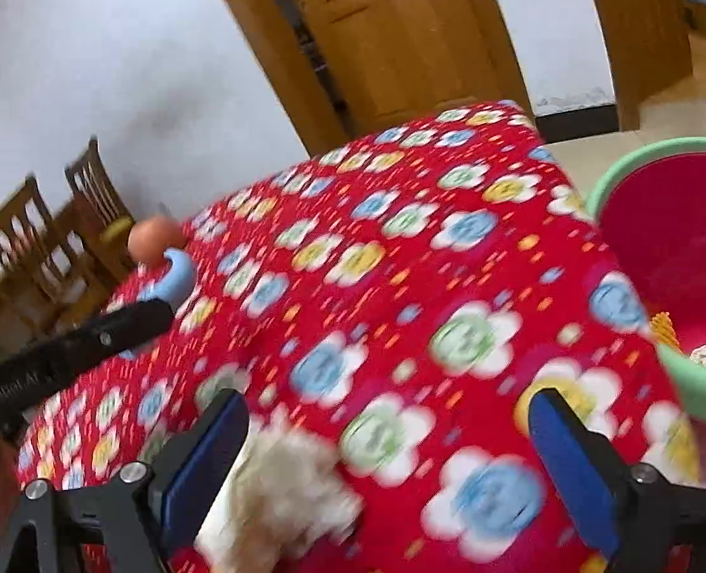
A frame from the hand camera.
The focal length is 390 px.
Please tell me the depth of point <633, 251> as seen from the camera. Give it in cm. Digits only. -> 26.7
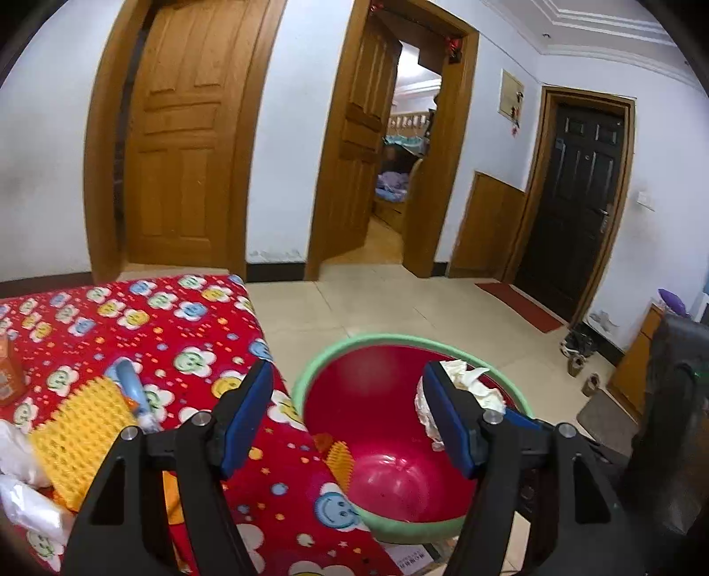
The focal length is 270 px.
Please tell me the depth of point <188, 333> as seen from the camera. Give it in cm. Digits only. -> 24.0
